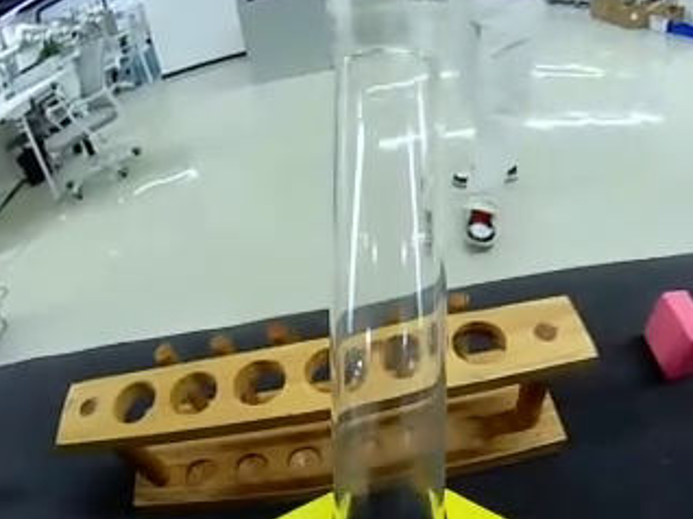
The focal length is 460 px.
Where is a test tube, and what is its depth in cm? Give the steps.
Position in the image: (391, 280)
Opposite edges: (334, 437), (443, 437)
Apparent size = 443 - 334 = 109 px
Real size ~ 2.3 cm
Distance from the camera = focal length * real size / apparent size = 460 * 2.3 / 109 = 9.7 cm
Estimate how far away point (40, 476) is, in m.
0.231
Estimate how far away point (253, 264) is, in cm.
165.8
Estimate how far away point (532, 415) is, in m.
0.225
